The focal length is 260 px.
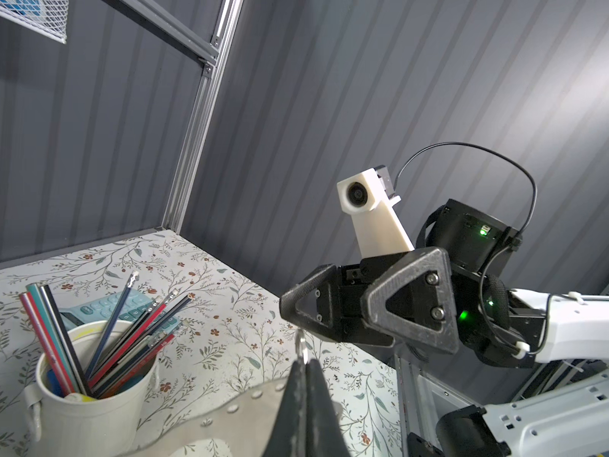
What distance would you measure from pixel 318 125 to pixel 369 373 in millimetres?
551

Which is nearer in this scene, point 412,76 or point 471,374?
point 412,76

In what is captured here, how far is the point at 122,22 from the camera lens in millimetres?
451

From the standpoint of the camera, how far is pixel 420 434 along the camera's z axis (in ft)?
1.576

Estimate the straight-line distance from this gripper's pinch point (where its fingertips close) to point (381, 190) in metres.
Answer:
0.163

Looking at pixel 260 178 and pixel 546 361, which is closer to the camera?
pixel 546 361

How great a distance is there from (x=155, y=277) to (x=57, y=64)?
37.3cm

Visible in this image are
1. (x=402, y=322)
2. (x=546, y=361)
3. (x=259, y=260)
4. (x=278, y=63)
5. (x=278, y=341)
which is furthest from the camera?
(x=259, y=260)

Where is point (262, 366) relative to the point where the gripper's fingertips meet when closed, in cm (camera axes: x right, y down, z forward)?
(-7.4, 18.4, 37.1)

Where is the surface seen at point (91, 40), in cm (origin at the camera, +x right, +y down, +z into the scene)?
(-35.1, -29.0, 42.4)

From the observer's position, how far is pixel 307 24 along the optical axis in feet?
1.965

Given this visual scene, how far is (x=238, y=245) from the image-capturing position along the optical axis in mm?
750

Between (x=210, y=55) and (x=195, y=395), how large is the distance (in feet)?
2.233

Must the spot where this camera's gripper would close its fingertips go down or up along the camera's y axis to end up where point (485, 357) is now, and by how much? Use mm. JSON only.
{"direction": "down", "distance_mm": 65}

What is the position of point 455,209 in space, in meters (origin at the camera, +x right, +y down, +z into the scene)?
(0.151, -0.018, 0.257)

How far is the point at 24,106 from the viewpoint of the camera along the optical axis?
0.387m

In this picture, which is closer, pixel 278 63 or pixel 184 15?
pixel 184 15

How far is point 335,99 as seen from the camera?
60.8 cm

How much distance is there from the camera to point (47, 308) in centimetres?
23.5

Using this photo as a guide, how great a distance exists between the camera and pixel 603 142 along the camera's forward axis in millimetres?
492

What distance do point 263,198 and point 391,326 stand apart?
0.589 meters

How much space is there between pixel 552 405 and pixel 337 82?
0.641m

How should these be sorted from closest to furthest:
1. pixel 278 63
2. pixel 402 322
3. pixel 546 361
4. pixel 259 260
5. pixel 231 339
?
1. pixel 402 322
2. pixel 546 361
3. pixel 231 339
4. pixel 278 63
5. pixel 259 260

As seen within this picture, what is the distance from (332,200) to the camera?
25.61 inches

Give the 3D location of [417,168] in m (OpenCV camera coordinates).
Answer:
(0.259, -0.127, 0.584)

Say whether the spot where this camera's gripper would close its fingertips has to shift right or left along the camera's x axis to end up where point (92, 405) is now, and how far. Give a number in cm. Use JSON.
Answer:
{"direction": "left", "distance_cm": 17.9}

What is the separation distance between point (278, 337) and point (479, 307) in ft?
1.321
